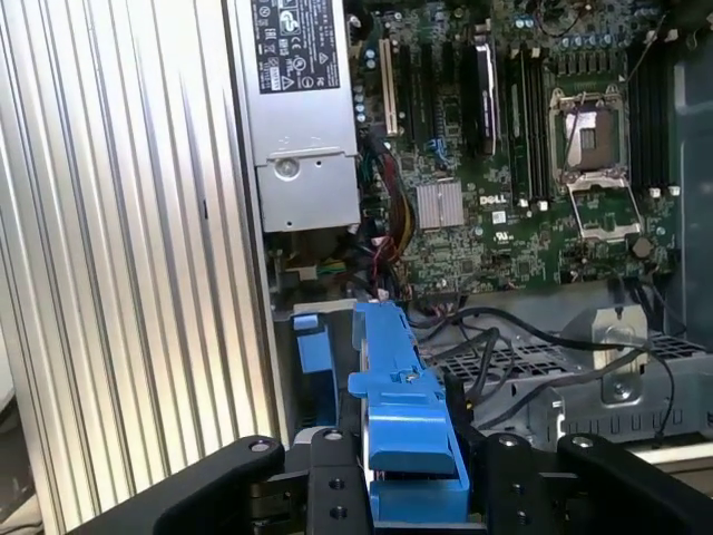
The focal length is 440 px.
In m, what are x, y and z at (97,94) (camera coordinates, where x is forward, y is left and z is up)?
(0.450, 0.267, 0.185)

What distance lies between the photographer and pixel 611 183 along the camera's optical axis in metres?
0.442

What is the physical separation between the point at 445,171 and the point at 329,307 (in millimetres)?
213

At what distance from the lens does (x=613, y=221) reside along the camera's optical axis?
454mm

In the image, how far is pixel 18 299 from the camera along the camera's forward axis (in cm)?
48.4

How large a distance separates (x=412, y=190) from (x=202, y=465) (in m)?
0.380

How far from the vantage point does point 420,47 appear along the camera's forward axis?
42.5 cm

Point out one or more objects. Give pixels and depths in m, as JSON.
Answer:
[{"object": "blue bracket", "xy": [400, 412], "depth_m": 0.114}]

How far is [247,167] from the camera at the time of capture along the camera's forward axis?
0.286m

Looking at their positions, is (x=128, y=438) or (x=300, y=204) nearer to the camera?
(x=300, y=204)

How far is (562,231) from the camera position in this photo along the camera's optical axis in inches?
17.89

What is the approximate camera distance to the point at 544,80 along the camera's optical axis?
43.5 centimetres

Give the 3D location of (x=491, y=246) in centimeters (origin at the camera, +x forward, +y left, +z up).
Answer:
(45.6, -14.0, 2.8)

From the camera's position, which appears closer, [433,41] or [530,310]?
[433,41]

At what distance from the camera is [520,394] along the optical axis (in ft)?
1.246

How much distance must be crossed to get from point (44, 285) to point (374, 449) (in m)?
0.514

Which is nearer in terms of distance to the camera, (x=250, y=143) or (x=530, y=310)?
(x=250, y=143)

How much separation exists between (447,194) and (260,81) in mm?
223
